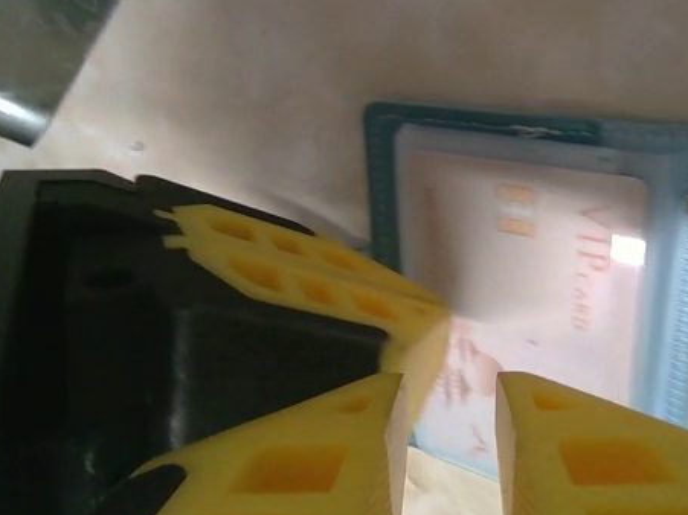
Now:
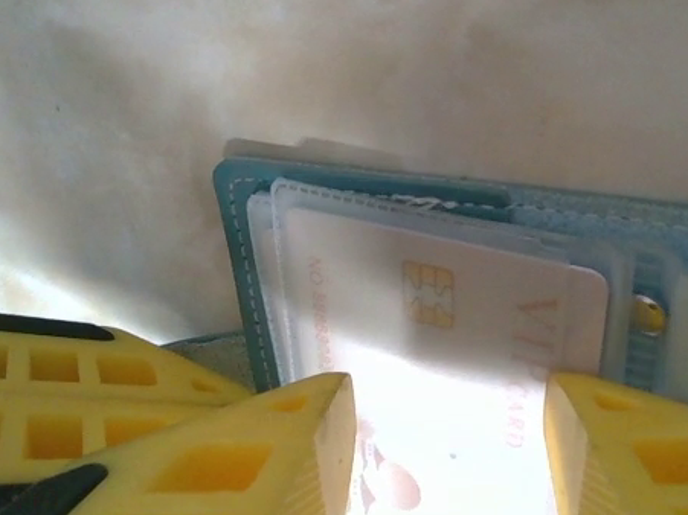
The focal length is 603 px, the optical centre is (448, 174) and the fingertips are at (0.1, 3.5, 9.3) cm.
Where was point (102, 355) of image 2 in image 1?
[314, 244]
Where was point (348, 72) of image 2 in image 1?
out of view
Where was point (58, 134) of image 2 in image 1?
[257, 55]
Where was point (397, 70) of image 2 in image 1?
out of view
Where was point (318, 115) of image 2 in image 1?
[533, 33]
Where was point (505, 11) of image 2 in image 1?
out of view
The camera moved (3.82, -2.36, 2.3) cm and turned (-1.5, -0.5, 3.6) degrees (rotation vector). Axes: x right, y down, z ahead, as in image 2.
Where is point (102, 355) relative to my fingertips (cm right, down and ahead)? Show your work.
Match in image 1: (314, 244)
Lens distortion: small
Corrected for the turn = (314, 244) rotated by (1.5, 0.5, -3.6) degrees = (324, 236)
Shift in x = 324 − 102 = 222 px
Pixels from centre = 324 − 448 = -124 px
Depth = (focal length × move right − pixels from centre × move ahead) ÷ shift = (603 × 3.82 − (-124) × 2.3) ÷ 222 = (2303.46 − (-285.2)) ÷ 222 = 2588.66 ÷ 222 = 11.7 cm
Right of the camera = (x − centre x) × depth ÷ focal length = (102 − 448) × 11.7 ÷ 603 = -6.7 cm
Down from the camera = (y − centre y) × depth ÷ focal length = (355 − 174) × 11.7 ÷ 603 = 3.5 cm
From the fingertips = (right, down, depth) − fingertips = (-6.7, 3.5, 11.7) − (0.1, 3.5, 9.3) = (-6.8, 0.0, 2.4) cm
Is that point where the fingertips would close? no
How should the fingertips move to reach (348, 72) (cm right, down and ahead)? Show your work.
Match in image 1: out of view, so can't triangulate
Depth ≈ 9.5 cm
Right of the camera = (x − centre x) × depth ÷ focal length = (348 − 448) × 9.5 ÷ 603 = -1.6 cm
Down from the camera = (y − centre y) × depth ÷ focal length = (72 − 174) × 9.5 ÷ 603 = -1.6 cm
From the fingertips = (right, down, depth) − fingertips = (-1.6, -1.6, 9.5) − (0.1, 3.5, 9.3) = (-1.7, -5.1, 0.2) cm
Is that point where the fingertips would close? no
